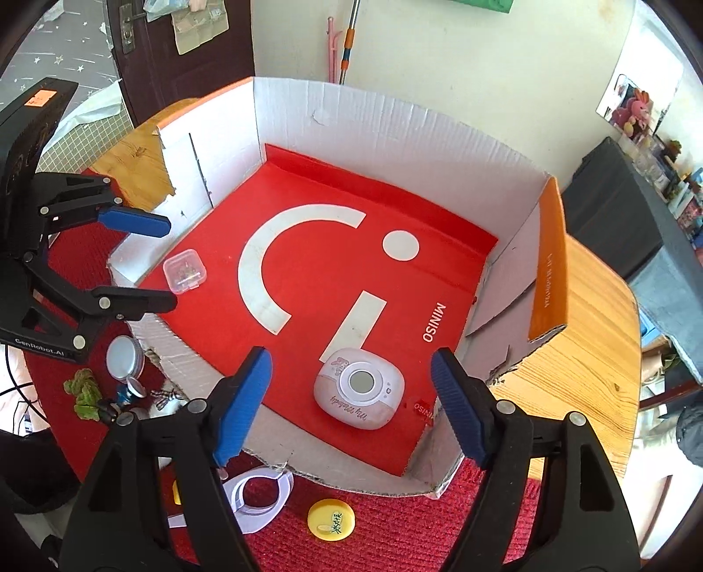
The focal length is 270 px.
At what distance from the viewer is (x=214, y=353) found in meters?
0.183

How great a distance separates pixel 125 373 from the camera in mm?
149

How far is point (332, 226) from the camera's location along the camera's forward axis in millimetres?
248

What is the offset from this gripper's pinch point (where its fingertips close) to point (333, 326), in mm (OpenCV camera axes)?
(-13, -3, 70)

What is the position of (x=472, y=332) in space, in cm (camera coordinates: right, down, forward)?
(9.7, 4.0, 19.5)

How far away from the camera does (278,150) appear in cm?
27.8

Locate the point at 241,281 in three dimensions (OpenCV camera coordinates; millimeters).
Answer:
(-90, 0, 214)

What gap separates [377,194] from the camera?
0.856 ft

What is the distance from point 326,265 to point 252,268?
6.4 cm

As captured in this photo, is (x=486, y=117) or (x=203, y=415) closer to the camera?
(x=203, y=415)

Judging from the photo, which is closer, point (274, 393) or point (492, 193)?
point (274, 393)

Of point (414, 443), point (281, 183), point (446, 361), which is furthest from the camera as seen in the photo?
point (281, 183)

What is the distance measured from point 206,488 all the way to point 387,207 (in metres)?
0.263

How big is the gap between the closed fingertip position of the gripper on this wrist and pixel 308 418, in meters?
0.072

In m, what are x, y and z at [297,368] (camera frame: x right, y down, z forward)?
(-0.037, 0.061, 0.182)

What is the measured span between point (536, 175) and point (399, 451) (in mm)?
232

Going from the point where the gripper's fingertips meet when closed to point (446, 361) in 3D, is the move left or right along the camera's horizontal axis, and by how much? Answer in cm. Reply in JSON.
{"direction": "right", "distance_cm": 3.6}

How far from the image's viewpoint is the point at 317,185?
0.914ft

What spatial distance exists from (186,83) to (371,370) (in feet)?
5.169

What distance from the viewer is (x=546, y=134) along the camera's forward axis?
80.3cm

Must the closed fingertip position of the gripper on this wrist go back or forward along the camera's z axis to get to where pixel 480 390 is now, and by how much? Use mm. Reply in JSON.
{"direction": "back", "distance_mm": 52}

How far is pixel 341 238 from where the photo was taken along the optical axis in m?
0.241

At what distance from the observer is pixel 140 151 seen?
0.342 meters

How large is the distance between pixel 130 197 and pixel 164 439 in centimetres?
37.1

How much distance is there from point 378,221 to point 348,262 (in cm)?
5.7

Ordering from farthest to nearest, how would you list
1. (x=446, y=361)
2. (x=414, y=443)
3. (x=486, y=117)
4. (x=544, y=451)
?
(x=486, y=117) → (x=414, y=443) → (x=446, y=361) → (x=544, y=451)
